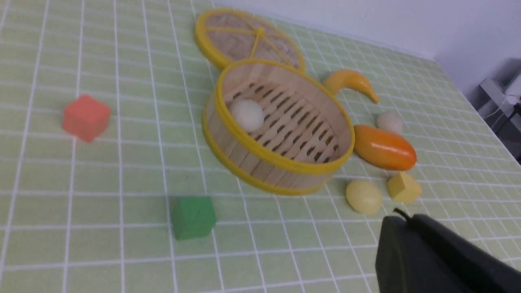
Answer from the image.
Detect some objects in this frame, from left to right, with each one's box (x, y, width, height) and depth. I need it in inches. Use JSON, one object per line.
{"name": "red block", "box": [63, 94, 47, 48], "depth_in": 15.7}
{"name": "green block", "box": [171, 196, 46, 44], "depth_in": 14.8}
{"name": "brown basket lid", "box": [195, 9, 109, 62], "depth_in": 26.1}
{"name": "brown basket", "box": [203, 59, 151, 135], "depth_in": 22.0}
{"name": "white ball", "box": [229, 100, 36, 33], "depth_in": 19.0}
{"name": "yellow banana", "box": [322, 70, 57, 34], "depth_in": 29.9}
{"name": "beige round object", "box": [346, 180, 37, 35], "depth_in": 20.4}
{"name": "orange oblong object", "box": [354, 125, 63, 46], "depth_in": 23.5}
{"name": "white ball", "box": [377, 112, 26, 22], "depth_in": 27.9}
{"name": "yellow block", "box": [387, 172, 35, 31], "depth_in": 22.4}

